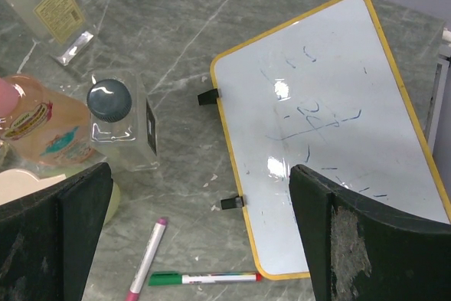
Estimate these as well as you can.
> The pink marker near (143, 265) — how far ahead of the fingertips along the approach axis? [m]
The along-axis distance from the fingertips to the pink marker near (143, 265) works out to 0.027 metres.
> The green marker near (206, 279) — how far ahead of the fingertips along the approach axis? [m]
The along-axis distance from the fingertips to the green marker near (206, 279) works out to 0.014 metres.
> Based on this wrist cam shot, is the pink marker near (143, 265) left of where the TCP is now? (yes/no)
yes
